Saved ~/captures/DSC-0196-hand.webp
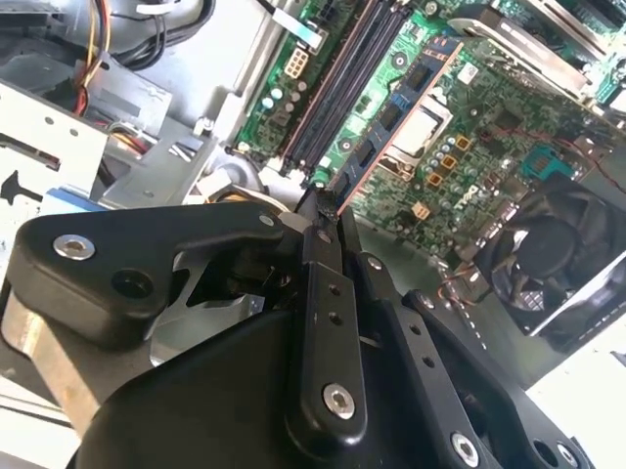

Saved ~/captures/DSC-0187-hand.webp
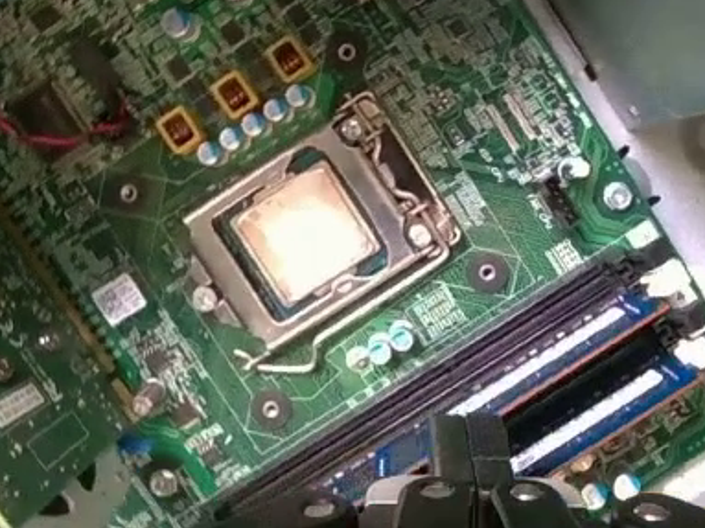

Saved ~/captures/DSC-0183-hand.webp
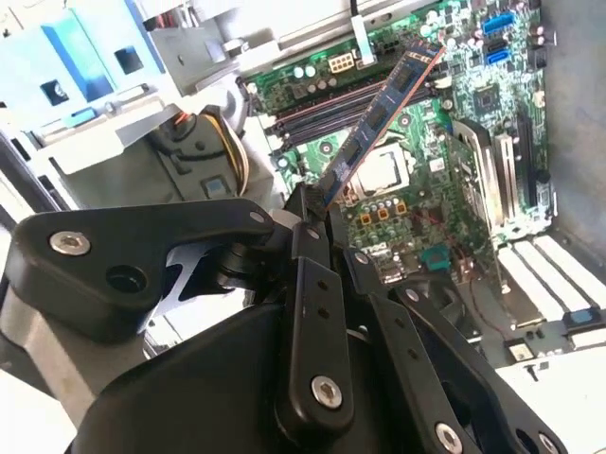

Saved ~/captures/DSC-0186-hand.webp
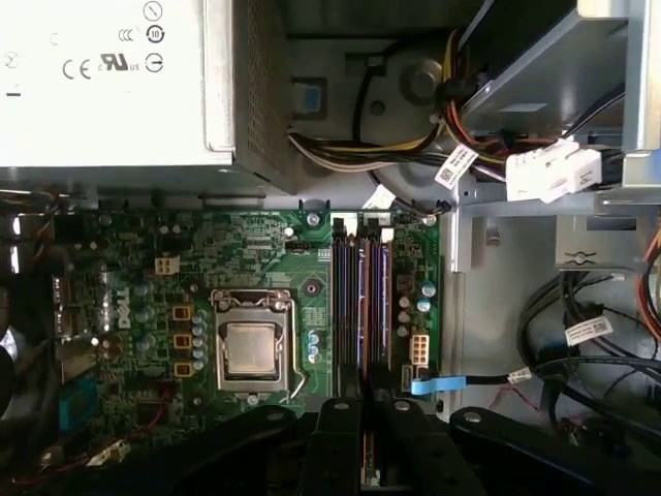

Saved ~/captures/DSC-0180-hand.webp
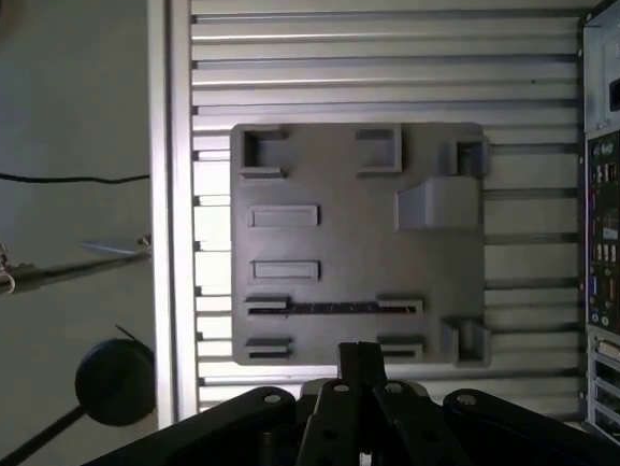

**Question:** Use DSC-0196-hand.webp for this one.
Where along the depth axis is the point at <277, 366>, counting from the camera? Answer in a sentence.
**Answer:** Measured from the camera, the point at <277, 366> is 2.9 inches away.

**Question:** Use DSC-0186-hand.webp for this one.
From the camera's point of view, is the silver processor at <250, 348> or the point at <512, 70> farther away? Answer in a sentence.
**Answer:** Between the silver processor at <250, 348> and the point at <512, 70>, the one that lies farther from the camera is the silver processor at <250, 348>.

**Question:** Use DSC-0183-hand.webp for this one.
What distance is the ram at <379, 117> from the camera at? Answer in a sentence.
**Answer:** Looking through the camera, the ram at <379, 117> is about 5.7 inches away.

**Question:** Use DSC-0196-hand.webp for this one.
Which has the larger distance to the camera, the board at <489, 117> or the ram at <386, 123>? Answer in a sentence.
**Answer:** Between the board at <489, 117> and the ram at <386, 123>, the object deeper in the scene is the board.

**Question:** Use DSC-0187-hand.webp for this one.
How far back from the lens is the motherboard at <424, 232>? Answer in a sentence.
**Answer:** The z-distance from the camera to the motherboard at <424, 232> is 8.2 inches.

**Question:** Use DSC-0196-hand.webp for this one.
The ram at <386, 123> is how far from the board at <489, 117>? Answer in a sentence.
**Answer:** Between the board at <489, 117> and the ram at <386, 123>, the distance is 8.3 inches.

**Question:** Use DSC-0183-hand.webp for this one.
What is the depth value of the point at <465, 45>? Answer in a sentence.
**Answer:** The camera is separated from the point at <465, 45> by 12.1 inches.

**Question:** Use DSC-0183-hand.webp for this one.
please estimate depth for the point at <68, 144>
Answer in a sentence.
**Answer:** Seen from the camera, the point at <68, 144> lies at a depth of 8.0 inches.

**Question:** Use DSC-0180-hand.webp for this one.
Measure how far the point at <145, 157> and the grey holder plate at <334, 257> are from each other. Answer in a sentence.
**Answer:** The grey holder plate at <334, 257> lies at a distance from the point at <145, 157> of about 38.2 inches.

